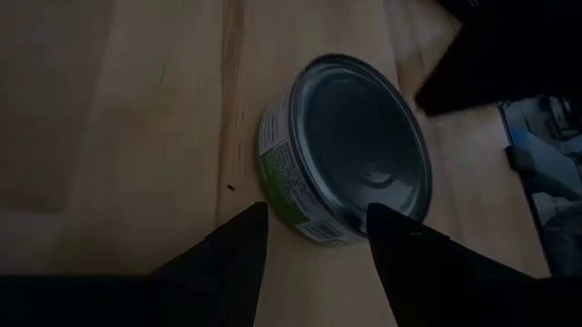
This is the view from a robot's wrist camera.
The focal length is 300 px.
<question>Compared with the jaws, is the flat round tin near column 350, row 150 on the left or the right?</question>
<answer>right</answer>
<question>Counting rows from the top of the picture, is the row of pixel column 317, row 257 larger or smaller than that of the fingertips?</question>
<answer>larger</answer>
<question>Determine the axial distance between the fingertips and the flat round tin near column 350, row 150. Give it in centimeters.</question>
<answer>2 cm</answer>
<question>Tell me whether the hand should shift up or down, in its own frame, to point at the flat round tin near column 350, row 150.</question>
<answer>up</answer>
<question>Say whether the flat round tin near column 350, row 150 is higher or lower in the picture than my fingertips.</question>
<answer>higher</answer>
